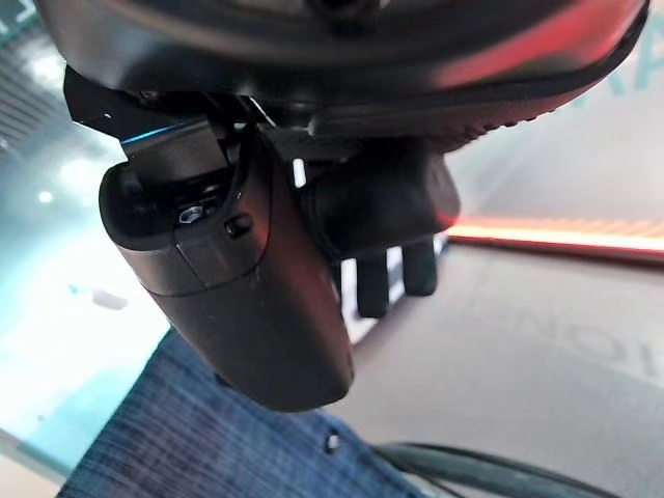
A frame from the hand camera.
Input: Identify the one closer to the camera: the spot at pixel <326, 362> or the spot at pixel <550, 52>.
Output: The spot at pixel <550, 52>.
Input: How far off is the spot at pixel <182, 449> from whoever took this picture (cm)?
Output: 16.2 cm.
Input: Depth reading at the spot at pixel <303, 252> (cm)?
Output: 7.2 cm.
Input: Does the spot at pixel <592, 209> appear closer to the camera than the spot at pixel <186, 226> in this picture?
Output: No.
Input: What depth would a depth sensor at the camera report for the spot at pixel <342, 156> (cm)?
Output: 8.3 cm.
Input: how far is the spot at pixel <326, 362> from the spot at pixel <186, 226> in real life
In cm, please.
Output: 4.9 cm.
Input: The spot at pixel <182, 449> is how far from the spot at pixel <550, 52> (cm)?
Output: 20.6 cm.
